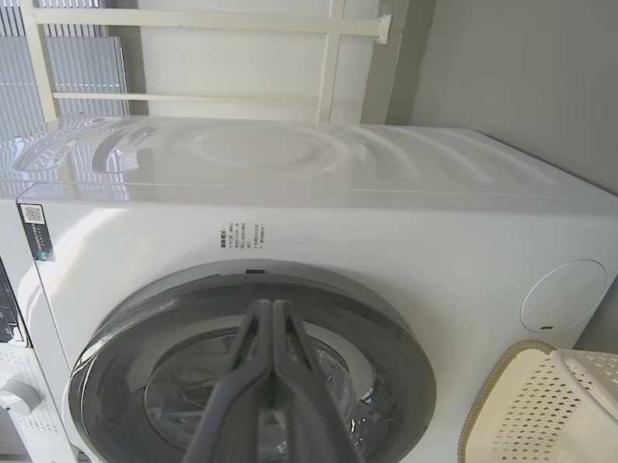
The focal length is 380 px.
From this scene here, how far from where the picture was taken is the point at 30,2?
83.9cm

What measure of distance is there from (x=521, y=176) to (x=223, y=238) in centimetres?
39.0

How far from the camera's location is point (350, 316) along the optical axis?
1.278ft

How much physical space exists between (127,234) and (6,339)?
232 millimetres

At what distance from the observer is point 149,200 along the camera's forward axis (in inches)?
14.30

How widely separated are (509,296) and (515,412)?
189 mm

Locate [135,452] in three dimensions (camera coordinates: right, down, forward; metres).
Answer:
(-0.239, 0.309, 0.485)

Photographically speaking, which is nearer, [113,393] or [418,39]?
[113,393]

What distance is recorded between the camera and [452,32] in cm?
90.1

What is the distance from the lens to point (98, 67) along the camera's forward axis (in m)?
1.00

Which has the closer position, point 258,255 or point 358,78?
point 258,255

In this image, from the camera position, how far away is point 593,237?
43.6 centimetres

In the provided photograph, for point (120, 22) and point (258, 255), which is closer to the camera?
point (258, 255)

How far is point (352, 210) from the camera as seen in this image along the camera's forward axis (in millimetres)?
389

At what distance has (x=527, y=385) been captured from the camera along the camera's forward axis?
0.50 metres

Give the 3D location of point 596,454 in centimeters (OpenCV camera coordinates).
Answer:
(37.4, 29.1, 51.0)

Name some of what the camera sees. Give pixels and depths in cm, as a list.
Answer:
- white dial (19, 396): 44.3 cm

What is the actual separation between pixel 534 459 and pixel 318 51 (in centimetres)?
101.3
